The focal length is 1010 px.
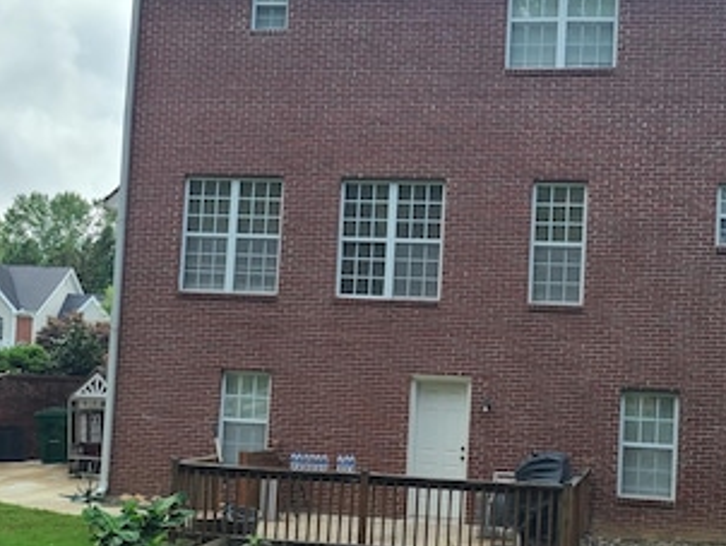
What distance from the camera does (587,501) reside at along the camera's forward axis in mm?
12400

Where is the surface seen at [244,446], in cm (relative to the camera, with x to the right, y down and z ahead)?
(-168, 247, 1441)

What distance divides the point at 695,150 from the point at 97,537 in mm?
8813

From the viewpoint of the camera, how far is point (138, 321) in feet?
48.8

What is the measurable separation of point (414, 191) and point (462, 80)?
5.44 ft

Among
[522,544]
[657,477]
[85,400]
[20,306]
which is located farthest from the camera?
[20,306]

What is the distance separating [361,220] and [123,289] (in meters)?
3.64

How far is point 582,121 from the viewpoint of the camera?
1368 cm

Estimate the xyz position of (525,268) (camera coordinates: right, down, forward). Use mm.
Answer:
(2216, -63, 13639)

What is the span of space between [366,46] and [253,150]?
2.18 metres

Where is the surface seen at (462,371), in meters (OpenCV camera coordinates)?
(1.36, 1.34, 13.59)

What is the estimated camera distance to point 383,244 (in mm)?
14266

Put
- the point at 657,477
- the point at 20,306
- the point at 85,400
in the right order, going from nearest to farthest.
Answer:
the point at 657,477
the point at 85,400
the point at 20,306

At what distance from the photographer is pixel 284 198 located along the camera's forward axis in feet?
47.9

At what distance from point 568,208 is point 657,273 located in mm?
1517

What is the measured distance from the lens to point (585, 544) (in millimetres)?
11981

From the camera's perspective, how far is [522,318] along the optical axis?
13520 mm

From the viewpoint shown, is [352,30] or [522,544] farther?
[352,30]

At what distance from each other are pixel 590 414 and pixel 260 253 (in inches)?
205

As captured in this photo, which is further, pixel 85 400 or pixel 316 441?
pixel 85 400

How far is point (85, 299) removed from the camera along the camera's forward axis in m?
57.9

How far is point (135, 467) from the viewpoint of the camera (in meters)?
14.6

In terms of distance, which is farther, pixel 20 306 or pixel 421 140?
pixel 20 306
